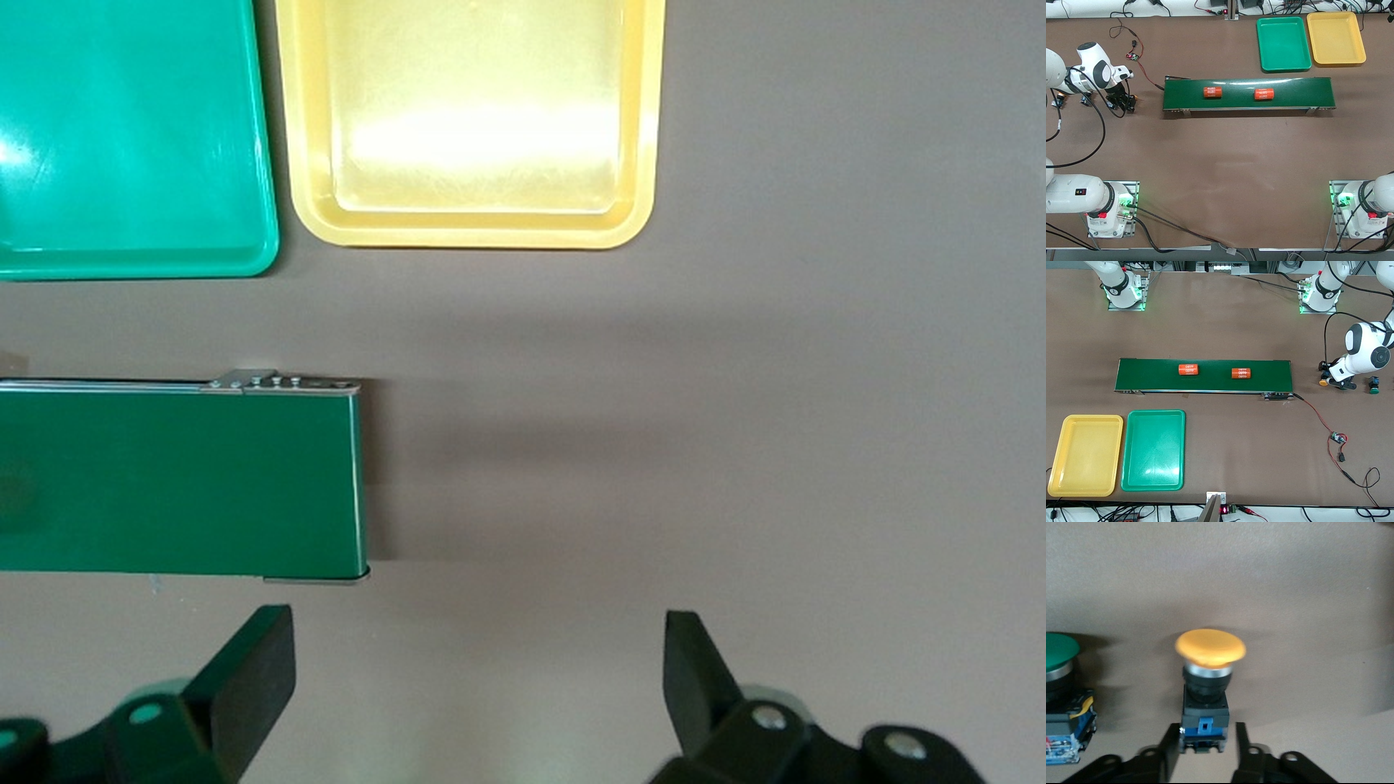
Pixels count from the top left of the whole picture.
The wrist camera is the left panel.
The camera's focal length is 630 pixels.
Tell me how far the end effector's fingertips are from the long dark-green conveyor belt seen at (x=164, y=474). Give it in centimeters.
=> 41 centimeters
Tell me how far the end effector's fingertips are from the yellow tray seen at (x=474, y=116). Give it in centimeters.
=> 41 centimeters
